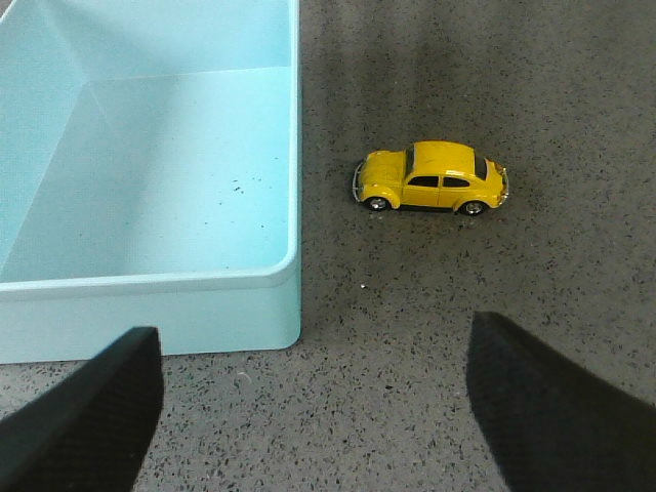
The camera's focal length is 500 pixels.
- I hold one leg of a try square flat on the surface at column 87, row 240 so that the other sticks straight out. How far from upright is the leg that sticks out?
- 0°
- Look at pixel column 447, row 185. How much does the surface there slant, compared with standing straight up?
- 3°
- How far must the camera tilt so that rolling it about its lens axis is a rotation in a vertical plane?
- 54°
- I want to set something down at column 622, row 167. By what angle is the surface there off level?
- 0°
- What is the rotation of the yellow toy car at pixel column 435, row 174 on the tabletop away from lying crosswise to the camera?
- 11°
